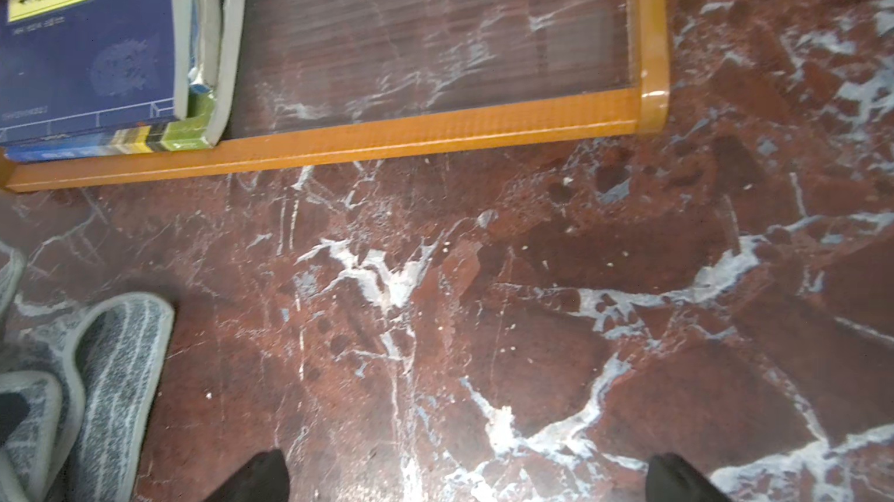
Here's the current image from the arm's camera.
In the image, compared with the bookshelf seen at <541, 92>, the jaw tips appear lower.
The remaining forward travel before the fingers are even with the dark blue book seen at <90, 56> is 233 mm.
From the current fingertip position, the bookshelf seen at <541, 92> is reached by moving 40 mm right, 61 mm up and 170 mm forward.
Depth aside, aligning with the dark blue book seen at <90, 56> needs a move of 263 mm left and 76 mm up.
